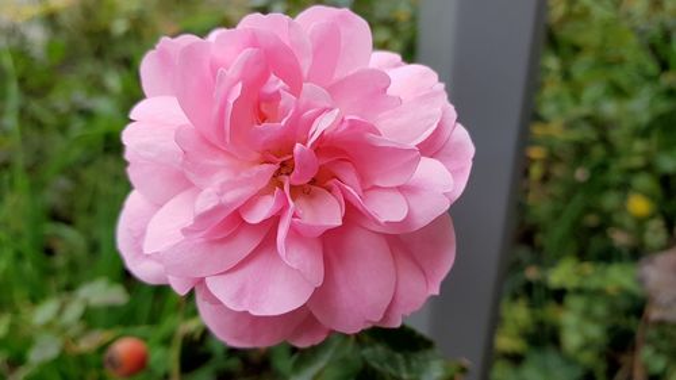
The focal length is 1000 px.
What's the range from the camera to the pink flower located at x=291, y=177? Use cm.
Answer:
20.1 cm or so.
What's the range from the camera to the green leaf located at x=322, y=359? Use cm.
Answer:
25.4 cm or so.
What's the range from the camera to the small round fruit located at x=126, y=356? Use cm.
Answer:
35.5 cm or so.
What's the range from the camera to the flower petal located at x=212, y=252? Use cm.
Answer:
19.7 cm or so.
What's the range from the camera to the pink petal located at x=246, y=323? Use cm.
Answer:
21.1 cm or so.
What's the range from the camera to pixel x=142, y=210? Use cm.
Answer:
21.7 cm or so.
